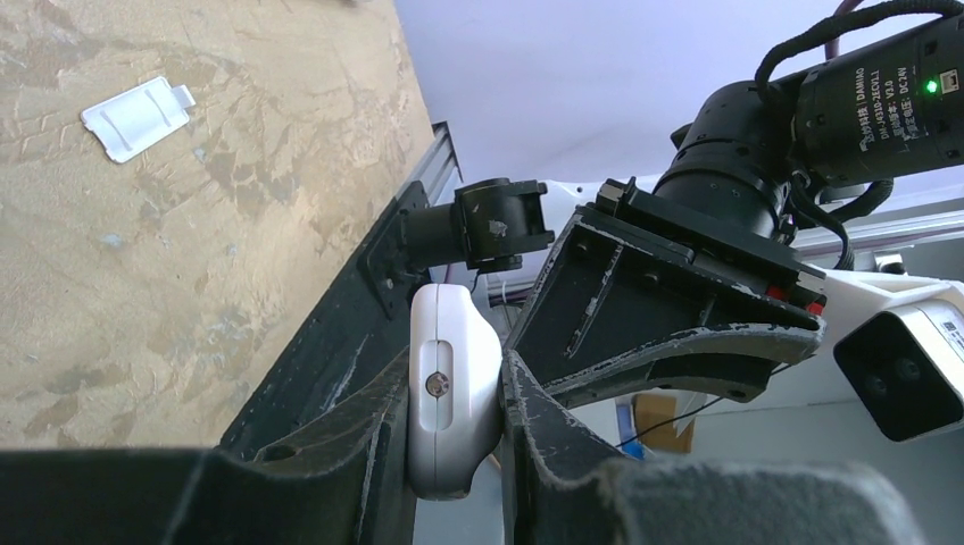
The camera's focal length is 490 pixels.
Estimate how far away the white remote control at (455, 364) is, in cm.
10.6
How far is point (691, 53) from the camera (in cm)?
64.9
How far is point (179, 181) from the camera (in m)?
0.247
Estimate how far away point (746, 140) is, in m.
0.221
